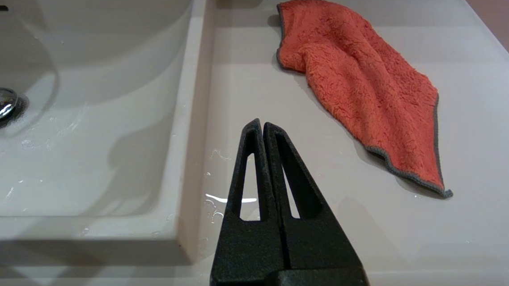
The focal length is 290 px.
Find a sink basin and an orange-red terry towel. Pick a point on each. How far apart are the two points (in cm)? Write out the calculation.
Sink basin: at (78, 178), depth ~ 31.0 cm
Orange-red terry towel: at (377, 94), depth ~ 29.5 cm
Difference in the image plane ~ 32.8 cm
Depth difference = 31.0 - 29.5 = 1.5 cm
Total distance = sqrt(difference in the image plane**2 + depth difference**2) = sqrt(32.8**2 + 1.5**2) = 32.8 cm
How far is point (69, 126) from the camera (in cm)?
35.9
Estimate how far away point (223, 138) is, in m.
0.286
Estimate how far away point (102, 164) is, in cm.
31.5
